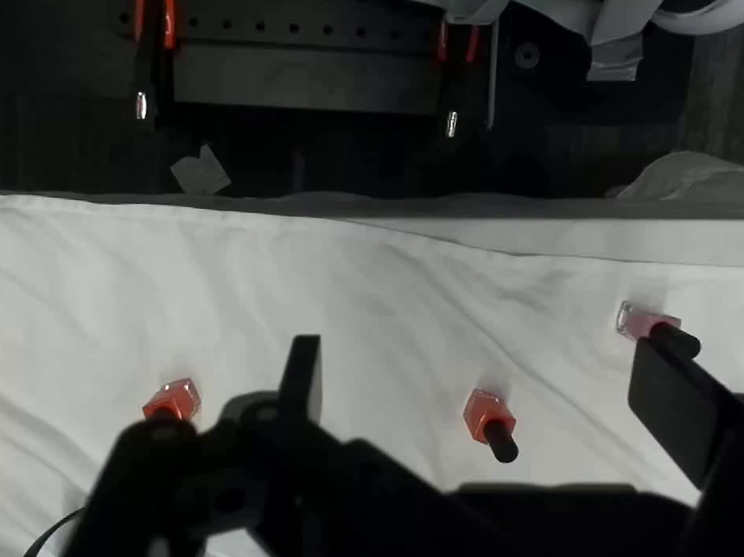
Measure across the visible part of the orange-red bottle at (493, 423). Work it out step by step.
Actual span ~ 3.6 cm
Endpoints: (471, 437), (511, 414)
Span in the image = sqrt((511 - 471)**2 + (437 - 414)**2) = 46 px
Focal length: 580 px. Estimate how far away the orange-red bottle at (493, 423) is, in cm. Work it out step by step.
Depth = focal length * actual span / span in the image = 580 * 3.6 / 46 = 45.4 cm
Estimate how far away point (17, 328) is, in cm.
46.4
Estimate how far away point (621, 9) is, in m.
0.411
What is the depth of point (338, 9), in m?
0.492
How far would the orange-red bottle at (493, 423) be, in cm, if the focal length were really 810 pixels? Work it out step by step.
Depth = focal length * actual span / span in the image = 810 * 3.6 / 46 = 63.4 cm
